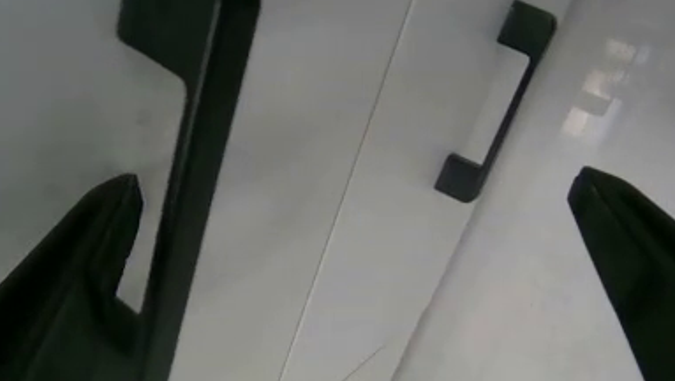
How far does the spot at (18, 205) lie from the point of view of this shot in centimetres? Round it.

11

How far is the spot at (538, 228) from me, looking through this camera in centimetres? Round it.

49

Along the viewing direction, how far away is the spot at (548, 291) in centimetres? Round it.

49

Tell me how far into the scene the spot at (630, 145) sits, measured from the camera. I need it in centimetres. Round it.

44

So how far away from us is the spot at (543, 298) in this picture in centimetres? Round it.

50

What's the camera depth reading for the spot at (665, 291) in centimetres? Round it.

10

